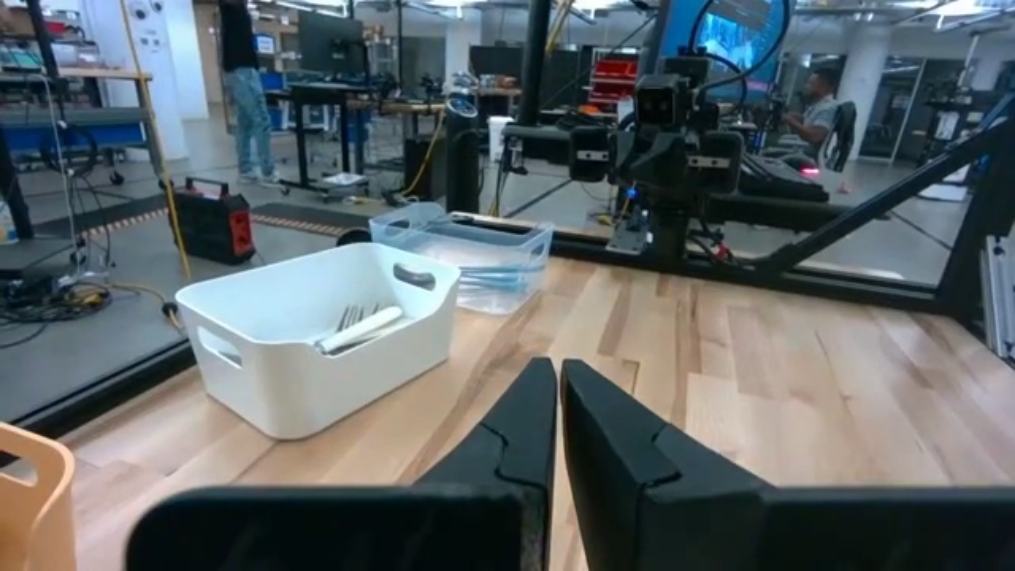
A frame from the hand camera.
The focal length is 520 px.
Can I get the width of the white bin at <259, 311> (cm)? Roughly is fine.
19 cm
I want to know how far the orange bin at <48, 532> is from the white bin at <259, 311>. I need it in cm. Roughly is fine.
25 cm
Of the orange bin at <48, 532> and the white bin at <259, 311>, which has the smaller depth?
The orange bin
